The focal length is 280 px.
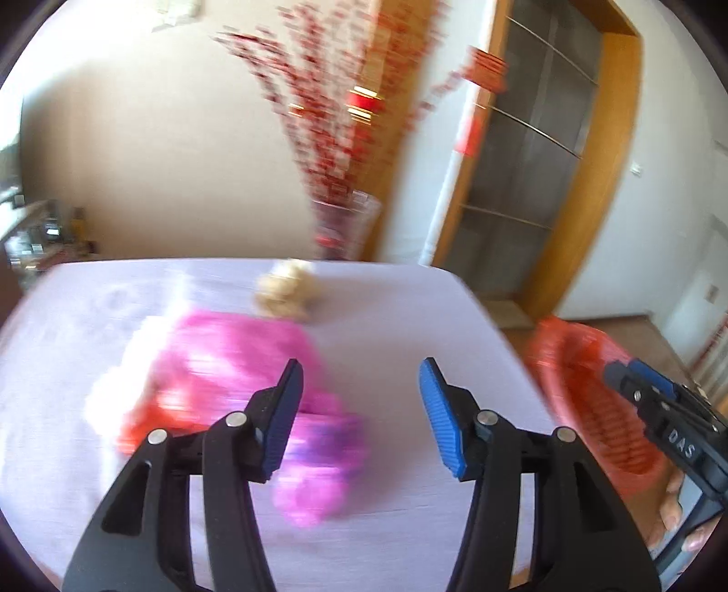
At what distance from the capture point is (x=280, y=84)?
22.66 inches

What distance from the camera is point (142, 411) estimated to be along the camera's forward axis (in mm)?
140

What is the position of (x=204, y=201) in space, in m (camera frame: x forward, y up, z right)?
(0.742, 0.303, -0.496)

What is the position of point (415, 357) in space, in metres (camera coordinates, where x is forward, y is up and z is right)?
(0.272, -0.060, 0.053)

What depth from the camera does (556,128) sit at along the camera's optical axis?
1006 mm

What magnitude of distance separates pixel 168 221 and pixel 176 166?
192 millimetres

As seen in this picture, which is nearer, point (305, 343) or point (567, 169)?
point (305, 343)

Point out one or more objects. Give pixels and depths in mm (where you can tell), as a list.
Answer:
- red scrap [136,432]
- glass vase [345,227]
- crumpled beige paper ball [286,291]: 267 mm
- white table [409,318]: 318 mm
- cluttered shelf [41,237]

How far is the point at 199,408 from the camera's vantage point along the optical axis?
141mm

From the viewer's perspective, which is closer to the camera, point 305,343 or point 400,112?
point 305,343

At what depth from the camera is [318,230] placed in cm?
52.6

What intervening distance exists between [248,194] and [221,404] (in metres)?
0.777

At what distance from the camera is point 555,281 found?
54.65 inches

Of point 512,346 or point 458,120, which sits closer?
point 458,120

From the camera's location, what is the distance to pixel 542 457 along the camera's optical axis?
60 mm

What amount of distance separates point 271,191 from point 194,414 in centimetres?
77.0

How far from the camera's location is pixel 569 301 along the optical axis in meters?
1.449

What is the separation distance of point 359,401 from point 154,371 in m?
0.160
